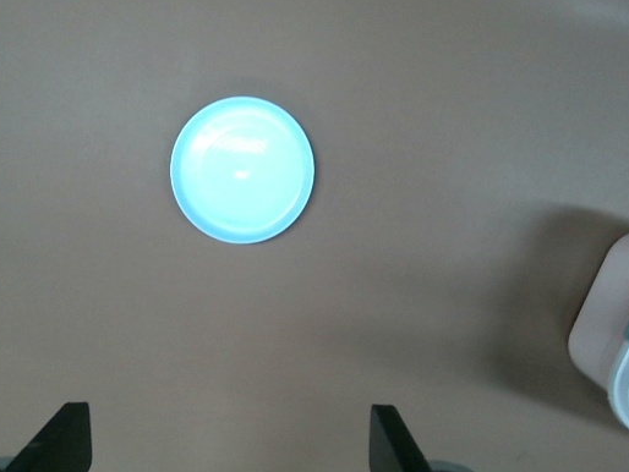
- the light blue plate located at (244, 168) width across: 18.5 centimeters
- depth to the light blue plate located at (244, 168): 61.6 centimeters
